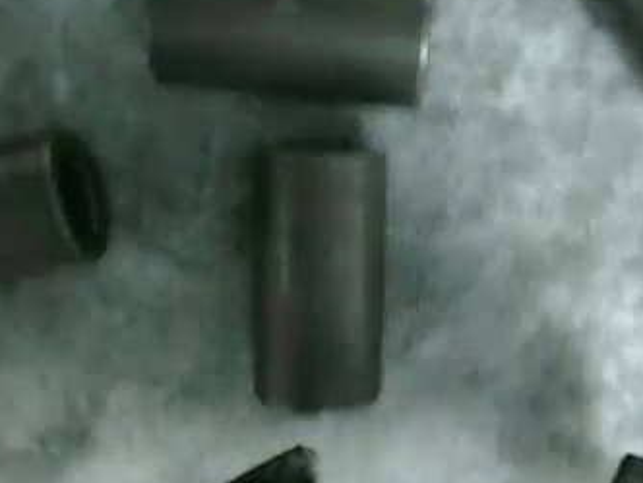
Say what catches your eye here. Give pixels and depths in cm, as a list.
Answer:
- upright-lying black sleeve [320, 276]: 11.6 cm

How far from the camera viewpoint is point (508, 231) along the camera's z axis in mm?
122

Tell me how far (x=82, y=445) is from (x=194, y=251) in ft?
0.112

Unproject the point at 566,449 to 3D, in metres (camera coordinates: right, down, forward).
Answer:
(0.036, 0.031, 0.125)

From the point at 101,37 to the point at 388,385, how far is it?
0.204 ft

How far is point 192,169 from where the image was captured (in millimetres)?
125

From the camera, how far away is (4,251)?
0.115 m

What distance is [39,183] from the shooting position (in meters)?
0.114

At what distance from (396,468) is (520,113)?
0.054m

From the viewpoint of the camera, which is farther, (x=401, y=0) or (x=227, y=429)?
(x=227, y=429)

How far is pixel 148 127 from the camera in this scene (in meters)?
0.125

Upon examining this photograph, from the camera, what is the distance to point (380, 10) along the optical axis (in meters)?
0.106

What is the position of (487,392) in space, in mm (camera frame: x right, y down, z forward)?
(24, 22, 125)

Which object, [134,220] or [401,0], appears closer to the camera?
[401,0]

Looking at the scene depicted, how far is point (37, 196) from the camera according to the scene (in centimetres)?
11.3

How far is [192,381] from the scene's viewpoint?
129 millimetres
